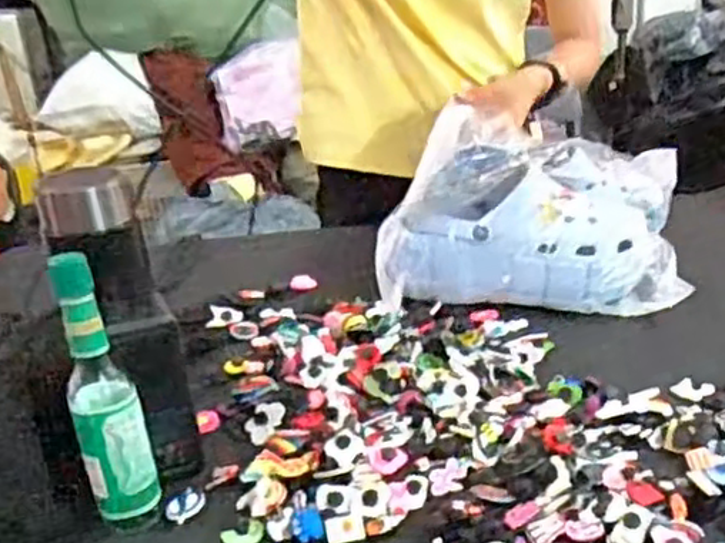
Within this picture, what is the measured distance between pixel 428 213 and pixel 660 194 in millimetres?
276

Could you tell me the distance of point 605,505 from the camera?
21.71 inches

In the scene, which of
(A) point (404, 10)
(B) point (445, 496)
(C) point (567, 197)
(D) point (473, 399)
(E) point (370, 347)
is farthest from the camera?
(A) point (404, 10)

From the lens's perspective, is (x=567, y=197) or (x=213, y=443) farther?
(x=567, y=197)

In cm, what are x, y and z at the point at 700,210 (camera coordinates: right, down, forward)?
(40.5, -7.6, 100.5)

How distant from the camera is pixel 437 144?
0.953m

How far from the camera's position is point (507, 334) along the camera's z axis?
787 mm

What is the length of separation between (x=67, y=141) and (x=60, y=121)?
0.195ft

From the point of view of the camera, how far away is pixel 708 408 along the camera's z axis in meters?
0.659

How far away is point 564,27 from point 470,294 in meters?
0.471

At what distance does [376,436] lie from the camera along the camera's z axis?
645mm

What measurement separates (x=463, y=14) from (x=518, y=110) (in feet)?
0.545

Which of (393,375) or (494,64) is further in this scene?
(494,64)

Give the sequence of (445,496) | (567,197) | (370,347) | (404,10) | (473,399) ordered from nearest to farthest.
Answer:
(445,496) < (473,399) < (370,347) < (567,197) < (404,10)

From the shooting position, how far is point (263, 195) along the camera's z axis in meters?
2.666

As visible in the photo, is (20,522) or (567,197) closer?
(20,522)

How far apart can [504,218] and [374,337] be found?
0.576ft

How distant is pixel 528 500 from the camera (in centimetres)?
56.7

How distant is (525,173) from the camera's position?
2.847 ft

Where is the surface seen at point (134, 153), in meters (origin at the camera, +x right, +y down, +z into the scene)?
(-0.654, -0.341, 2.763)

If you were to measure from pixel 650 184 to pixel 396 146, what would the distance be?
1.058 ft

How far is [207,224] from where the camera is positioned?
2.637m

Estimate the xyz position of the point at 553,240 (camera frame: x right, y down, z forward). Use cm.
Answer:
(18.2, -3.0, 81.9)
